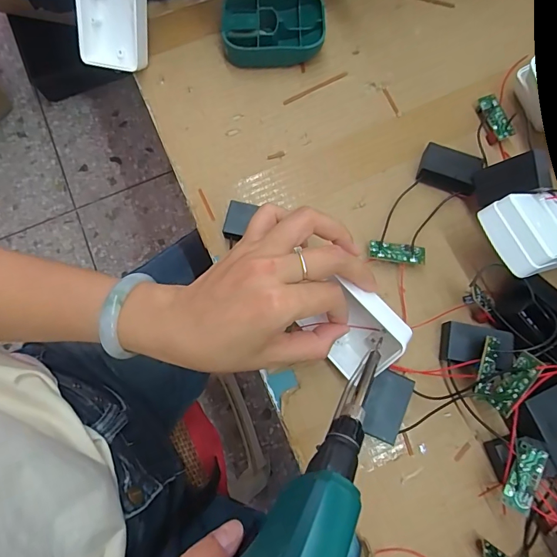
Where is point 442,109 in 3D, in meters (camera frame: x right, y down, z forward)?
(0.150, -0.155, 0.364)

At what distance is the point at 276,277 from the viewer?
0.232 meters

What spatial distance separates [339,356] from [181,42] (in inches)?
13.09

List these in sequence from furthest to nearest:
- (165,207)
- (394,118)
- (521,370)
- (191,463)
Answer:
1. (165,207)
2. (191,463)
3. (394,118)
4. (521,370)

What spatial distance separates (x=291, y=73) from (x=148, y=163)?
92.1 centimetres

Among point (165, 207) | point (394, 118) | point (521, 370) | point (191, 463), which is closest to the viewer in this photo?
point (521, 370)

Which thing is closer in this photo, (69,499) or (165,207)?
(69,499)

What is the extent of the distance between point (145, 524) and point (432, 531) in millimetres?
248

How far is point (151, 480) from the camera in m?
0.367

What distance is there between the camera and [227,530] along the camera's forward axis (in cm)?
23.0

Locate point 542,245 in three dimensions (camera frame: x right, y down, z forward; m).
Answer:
(0.175, -0.022, 0.262)

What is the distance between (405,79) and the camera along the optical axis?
37.6cm

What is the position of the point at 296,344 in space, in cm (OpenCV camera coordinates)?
(1.2, 4.4, 26.5)

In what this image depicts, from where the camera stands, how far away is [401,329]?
268mm

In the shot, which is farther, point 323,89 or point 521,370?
point 323,89

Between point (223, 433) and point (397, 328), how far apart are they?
0.827 metres

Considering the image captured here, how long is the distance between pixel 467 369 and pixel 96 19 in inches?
16.98

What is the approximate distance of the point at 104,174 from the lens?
1195mm

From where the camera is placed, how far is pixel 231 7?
36.6cm

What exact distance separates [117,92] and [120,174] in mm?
287

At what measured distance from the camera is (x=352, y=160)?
0.352 m

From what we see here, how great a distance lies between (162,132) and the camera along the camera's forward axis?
361 millimetres

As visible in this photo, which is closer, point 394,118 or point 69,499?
point 69,499
